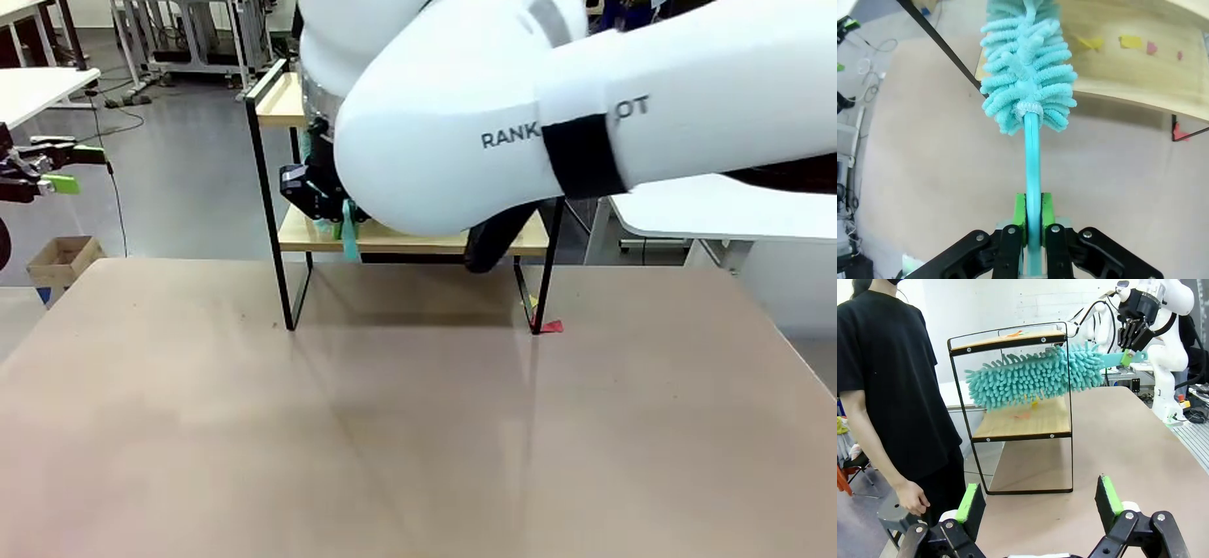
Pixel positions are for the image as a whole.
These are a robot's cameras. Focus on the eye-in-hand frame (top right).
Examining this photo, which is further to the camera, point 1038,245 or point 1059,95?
point 1059,95

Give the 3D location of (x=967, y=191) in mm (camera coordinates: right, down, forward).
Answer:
(-110, 102, 455)

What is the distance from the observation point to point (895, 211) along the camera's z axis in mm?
513

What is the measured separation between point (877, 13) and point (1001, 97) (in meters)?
2.227

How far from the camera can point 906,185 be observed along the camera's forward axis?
50.9cm

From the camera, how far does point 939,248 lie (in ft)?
1.511

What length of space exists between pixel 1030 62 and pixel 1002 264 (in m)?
0.122

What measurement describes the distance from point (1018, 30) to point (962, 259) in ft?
0.486

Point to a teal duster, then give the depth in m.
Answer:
[1026, 63], 0.136 m

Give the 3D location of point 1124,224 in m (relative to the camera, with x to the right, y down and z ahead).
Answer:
(0.209, 0.154, 0.357)

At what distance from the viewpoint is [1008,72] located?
13.8 cm

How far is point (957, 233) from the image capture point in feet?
1.481

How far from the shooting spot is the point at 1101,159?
0.387 metres

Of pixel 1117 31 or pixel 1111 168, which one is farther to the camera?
pixel 1111 168

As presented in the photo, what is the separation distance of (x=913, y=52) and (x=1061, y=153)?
0.528 meters

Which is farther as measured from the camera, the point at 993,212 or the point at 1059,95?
the point at 993,212

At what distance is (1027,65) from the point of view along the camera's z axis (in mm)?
138

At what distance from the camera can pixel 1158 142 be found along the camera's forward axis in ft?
1.172
